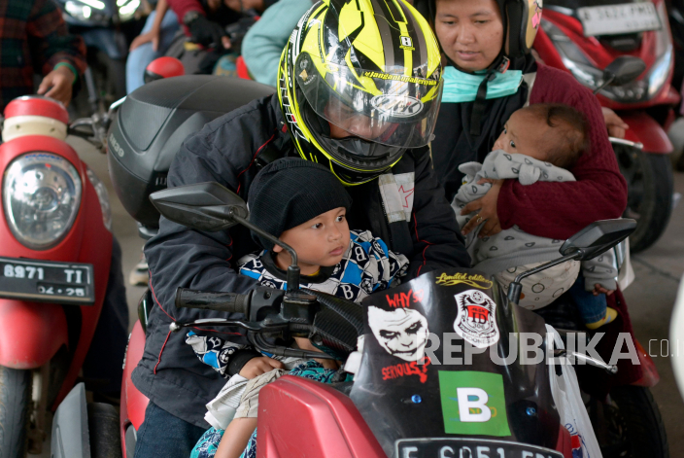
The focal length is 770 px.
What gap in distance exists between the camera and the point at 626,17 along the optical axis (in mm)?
4601

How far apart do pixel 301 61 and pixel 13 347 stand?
1.35 metres

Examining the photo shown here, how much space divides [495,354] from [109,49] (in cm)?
684

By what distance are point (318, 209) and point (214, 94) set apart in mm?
869

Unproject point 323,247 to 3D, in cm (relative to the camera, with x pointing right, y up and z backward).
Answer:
(-4, -4, -178)

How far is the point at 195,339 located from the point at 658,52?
384cm

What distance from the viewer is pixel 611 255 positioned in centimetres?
242

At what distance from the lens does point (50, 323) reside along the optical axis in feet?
8.57

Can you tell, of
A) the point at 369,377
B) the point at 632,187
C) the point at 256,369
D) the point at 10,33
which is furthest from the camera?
the point at 632,187

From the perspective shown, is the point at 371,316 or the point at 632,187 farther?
the point at 632,187

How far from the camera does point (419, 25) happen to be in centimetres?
196

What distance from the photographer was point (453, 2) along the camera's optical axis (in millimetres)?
2616

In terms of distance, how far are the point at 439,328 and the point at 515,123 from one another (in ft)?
3.85

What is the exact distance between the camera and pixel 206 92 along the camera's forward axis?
2437 mm

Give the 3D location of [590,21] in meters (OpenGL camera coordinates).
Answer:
(1.48, 1.23, -4.53)

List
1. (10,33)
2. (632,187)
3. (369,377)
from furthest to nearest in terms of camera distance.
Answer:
(632,187) > (10,33) > (369,377)

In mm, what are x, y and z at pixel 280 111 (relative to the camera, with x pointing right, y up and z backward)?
(-164, 314, -2054)

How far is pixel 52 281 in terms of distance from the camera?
2546 mm

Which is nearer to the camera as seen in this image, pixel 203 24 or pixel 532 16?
pixel 532 16

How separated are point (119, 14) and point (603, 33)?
188 inches

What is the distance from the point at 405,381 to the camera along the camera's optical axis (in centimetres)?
131

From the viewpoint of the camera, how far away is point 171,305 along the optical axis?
6.06ft

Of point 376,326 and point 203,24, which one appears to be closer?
point 376,326
